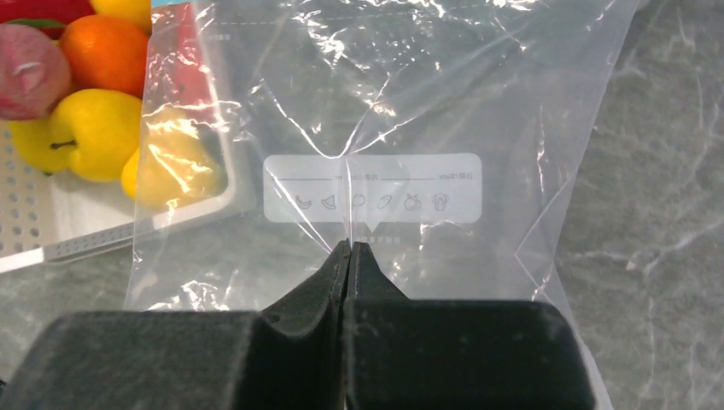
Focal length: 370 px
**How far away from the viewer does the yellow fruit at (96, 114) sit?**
Approximately 28.8 centimeters

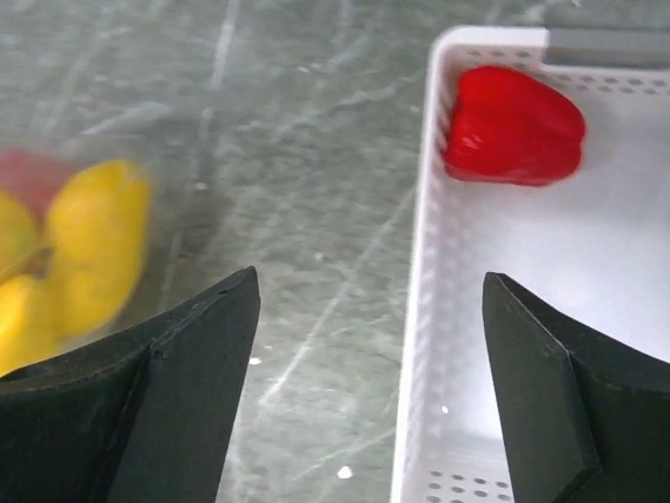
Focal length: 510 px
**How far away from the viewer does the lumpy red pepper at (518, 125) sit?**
Approximately 30.6 centimeters

